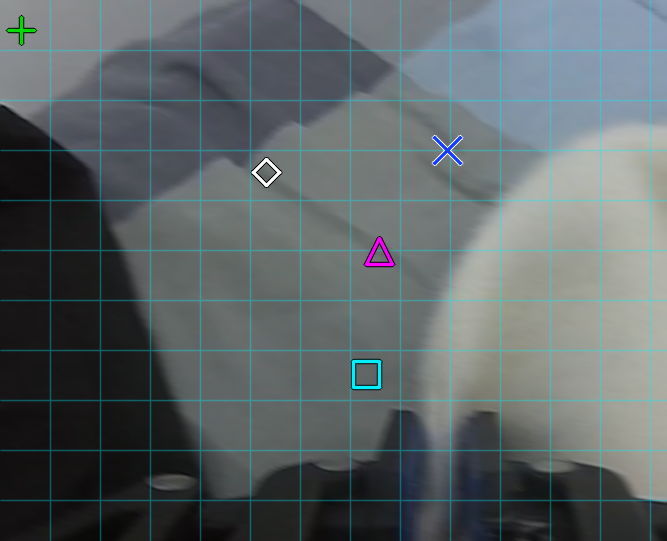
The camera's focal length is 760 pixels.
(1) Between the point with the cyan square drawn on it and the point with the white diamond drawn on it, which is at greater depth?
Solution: the point with the white diamond drawn on it
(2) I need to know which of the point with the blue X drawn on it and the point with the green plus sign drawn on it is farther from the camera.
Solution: the point with the green plus sign drawn on it
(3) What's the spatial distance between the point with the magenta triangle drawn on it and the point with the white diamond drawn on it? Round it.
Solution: 6 cm
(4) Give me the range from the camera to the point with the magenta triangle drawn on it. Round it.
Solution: 24 cm
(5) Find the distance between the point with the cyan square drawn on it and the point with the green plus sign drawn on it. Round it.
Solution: 121 cm
